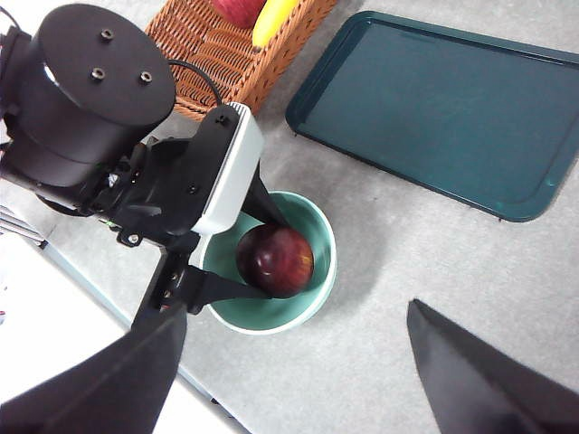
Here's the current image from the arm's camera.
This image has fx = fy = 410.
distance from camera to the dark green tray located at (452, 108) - 14.9 inches
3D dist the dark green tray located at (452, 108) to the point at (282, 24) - 7.3 inches
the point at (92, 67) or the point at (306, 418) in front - the point at (92, 67)
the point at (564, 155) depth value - 12.8 inches
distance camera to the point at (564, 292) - 11.6 inches
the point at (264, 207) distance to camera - 11.8 inches
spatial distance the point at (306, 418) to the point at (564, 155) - 11.5 inches
